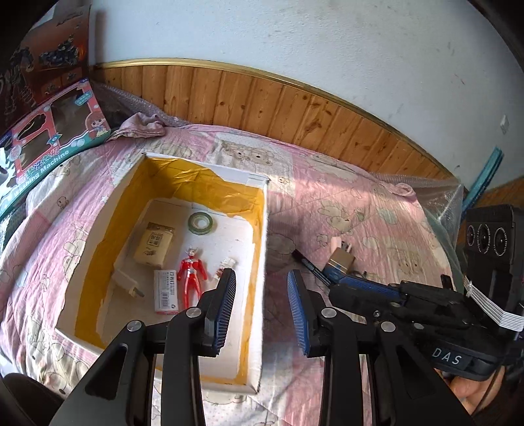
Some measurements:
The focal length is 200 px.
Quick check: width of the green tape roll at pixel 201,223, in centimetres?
Somewhere near 5.0 cm.
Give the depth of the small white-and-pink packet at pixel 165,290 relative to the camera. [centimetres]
The small white-and-pink packet at pixel 165,290 sits about 26.9 cm away.
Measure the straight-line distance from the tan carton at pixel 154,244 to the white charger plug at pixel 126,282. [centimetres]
Best guess: 8.1 cm.
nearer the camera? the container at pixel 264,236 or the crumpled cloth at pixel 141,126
Going with the container.
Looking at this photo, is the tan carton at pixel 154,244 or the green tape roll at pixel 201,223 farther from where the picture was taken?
The green tape roll is the more distant one.
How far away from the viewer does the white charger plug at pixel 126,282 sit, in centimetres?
I'd estimate 24.2 cm.
